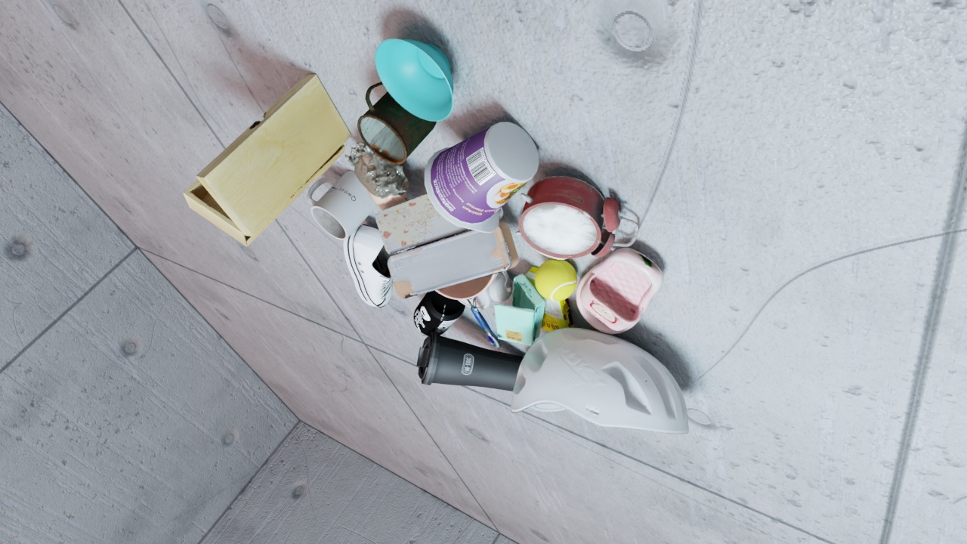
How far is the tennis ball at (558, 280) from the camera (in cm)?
106.4
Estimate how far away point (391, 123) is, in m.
0.92
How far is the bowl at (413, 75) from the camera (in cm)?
88.7
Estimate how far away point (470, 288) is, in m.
1.07
